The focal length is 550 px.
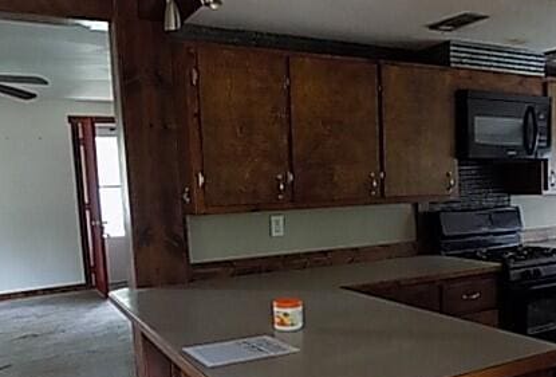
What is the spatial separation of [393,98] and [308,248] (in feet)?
3.37

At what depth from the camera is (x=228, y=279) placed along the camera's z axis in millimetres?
2994

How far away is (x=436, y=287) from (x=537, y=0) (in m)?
1.53

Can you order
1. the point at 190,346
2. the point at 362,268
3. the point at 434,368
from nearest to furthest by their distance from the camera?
the point at 434,368 → the point at 190,346 → the point at 362,268

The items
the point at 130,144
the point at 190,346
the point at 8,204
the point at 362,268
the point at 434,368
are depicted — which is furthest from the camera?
the point at 8,204

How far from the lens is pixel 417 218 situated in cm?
368

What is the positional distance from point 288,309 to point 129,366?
9.02 ft

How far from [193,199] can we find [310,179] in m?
0.65

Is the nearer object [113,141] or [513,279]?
[513,279]

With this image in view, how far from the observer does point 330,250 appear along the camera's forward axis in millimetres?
3415

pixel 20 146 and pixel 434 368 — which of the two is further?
pixel 20 146

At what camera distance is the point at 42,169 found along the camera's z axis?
7062mm

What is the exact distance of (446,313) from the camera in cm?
296

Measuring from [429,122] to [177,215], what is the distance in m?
1.64

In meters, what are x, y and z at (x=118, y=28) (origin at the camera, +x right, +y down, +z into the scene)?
(-0.73, -0.73, 2.65)

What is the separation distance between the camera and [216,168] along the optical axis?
2809mm

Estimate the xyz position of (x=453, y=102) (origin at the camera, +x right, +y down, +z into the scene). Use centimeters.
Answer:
(110, -53, 343)

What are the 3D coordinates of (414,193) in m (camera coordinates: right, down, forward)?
(0.83, 0.03, 3.33)

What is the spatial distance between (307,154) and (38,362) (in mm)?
2946

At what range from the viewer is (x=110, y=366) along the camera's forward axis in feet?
13.9

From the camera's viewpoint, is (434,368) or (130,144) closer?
(434,368)

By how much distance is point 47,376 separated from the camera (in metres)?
4.09

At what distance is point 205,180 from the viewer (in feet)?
9.13
